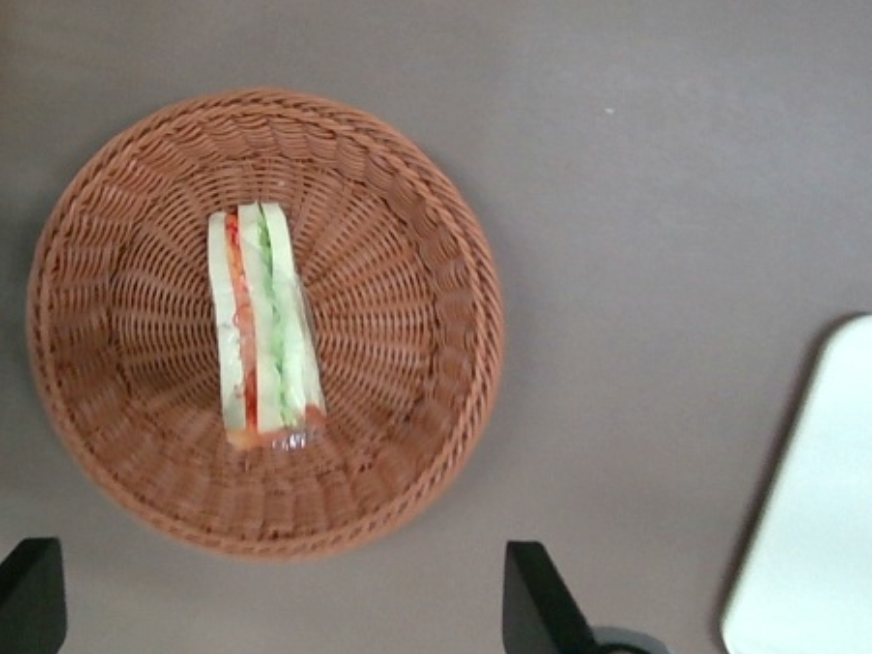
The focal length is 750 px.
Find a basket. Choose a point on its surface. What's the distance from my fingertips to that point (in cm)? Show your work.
Where the fingertips would meet: pixel (289, 550), depth ≈ 16.3 cm
Basket: pixel (128, 416), depth ≈ 50.7 cm
Forward = object depth - fingertip depth = 50.7 - 16.3 = 34.4 cm
Right of the fingertips ≈ -13.4 cm
Down from the fingertips ≈ 2.0 cm
Distance = √(forward² + right² + down²) = √(34.4² + (-13.4)² + 2.0²) = 37.0 cm
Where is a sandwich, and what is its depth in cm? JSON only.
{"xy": [261, 327], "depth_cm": 42.3}
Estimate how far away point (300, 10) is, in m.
0.469
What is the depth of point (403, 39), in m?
0.469
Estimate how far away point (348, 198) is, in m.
0.476
